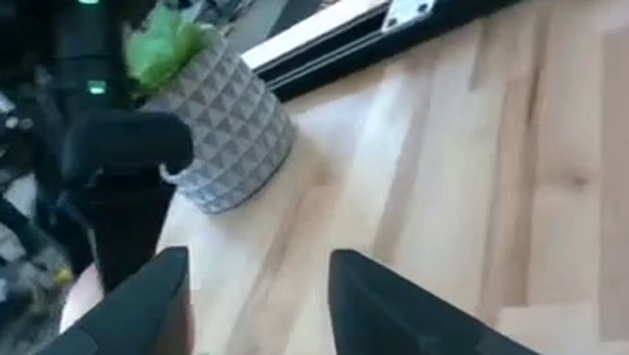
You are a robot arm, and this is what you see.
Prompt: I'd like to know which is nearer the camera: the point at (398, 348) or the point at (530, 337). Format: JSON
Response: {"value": "point at (398, 348)"}

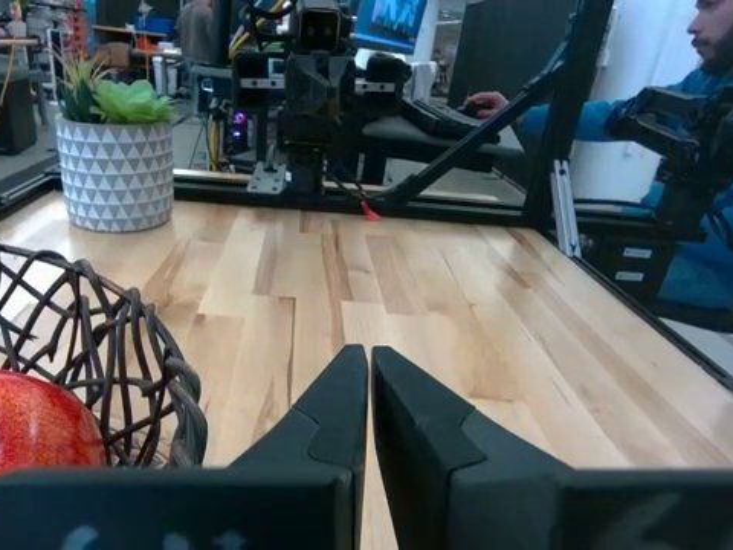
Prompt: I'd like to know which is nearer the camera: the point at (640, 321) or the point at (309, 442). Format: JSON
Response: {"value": "point at (309, 442)"}

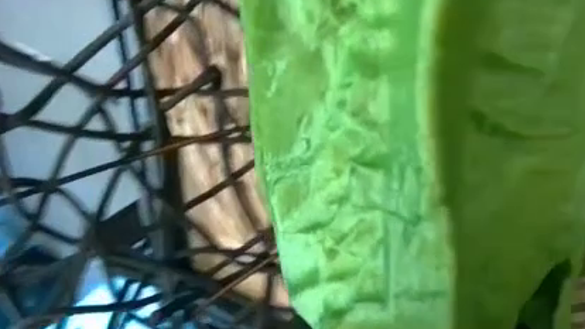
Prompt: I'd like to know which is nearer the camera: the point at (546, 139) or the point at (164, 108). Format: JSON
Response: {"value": "point at (546, 139)"}

